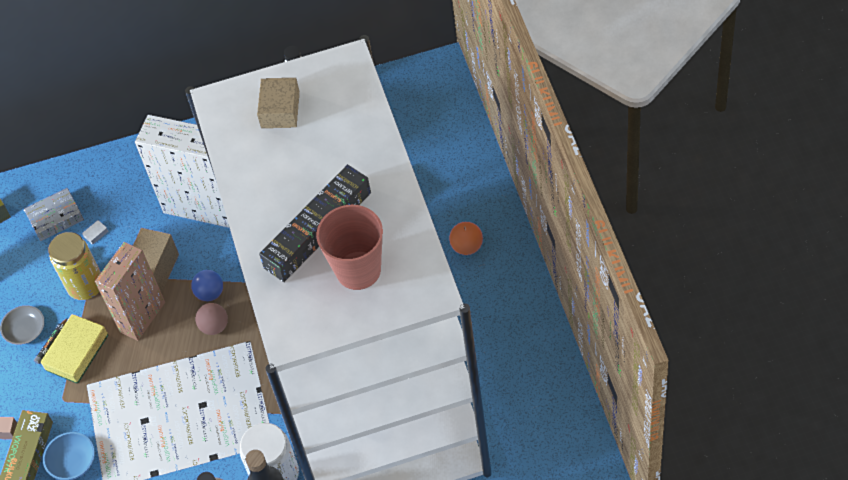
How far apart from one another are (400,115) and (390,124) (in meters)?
0.70

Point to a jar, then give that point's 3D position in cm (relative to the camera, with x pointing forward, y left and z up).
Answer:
(74, 265), at (295.2, 61.7, -4.5)

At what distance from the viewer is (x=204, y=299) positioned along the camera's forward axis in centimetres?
299.6

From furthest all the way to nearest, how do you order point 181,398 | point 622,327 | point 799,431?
point 799,431 → point 181,398 → point 622,327

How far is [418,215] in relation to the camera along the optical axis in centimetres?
241.9

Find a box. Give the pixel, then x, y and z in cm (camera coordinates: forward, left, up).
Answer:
(180,170), at (298.1, 43.4, 12.4)

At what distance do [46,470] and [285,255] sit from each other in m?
0.76

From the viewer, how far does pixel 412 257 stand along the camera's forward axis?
7.814 ft

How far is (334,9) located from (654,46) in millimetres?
839

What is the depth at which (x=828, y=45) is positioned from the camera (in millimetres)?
4294

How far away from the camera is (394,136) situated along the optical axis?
2.50m

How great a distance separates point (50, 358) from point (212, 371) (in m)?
0.29

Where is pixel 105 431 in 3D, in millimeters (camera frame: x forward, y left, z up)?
(2902, 552, -332)

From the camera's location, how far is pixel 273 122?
2.51 m

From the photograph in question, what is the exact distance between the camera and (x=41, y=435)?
2.87 metres

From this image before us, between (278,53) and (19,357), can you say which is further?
(278,53)

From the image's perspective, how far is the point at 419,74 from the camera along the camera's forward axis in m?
3.26

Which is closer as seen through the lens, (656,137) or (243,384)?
(243,384)

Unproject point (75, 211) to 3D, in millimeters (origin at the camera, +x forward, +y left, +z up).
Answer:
(3124, 651, 53)
